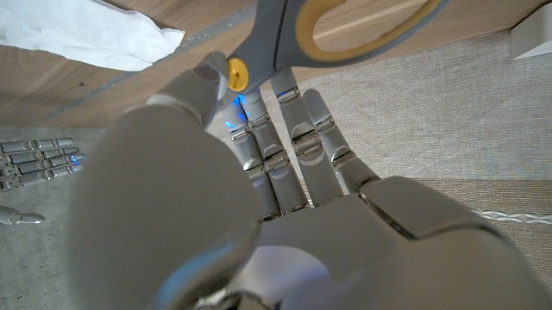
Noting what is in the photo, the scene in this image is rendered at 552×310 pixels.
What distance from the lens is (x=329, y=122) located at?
0.433 ft

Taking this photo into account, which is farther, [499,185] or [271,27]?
[499,185]

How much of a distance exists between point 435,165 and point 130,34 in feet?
1.610

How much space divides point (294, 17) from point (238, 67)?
0.033 metres

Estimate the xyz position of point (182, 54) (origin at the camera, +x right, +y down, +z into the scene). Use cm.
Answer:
(-13.3, -14.4, 28.6)

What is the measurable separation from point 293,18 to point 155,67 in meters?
0.325

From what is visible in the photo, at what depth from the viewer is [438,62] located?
1.110 ft

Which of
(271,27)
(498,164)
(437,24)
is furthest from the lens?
(498,164)

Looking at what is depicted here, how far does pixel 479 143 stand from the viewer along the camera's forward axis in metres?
0.316

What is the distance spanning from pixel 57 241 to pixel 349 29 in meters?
1.178

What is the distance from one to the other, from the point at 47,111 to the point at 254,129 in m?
0.727

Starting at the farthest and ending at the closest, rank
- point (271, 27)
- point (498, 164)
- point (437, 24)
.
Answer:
point (498, 164) → point (437, 24) → point (271, 27)

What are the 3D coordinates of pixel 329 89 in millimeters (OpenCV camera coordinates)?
(129, -144, 432)

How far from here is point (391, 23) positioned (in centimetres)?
25.7

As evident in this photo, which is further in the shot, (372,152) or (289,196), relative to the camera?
(372,152)

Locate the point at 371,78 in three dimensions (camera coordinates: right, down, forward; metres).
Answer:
(0.203, -0.152, 0.391)

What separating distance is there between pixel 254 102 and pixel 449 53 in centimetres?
40.8

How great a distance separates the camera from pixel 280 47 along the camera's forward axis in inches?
3.51

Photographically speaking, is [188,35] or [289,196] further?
[188,35]

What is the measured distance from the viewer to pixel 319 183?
100 millimetres

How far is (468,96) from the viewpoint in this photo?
1.051 ft

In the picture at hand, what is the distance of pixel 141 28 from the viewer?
208 millimetres

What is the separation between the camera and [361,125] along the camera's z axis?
404 mm
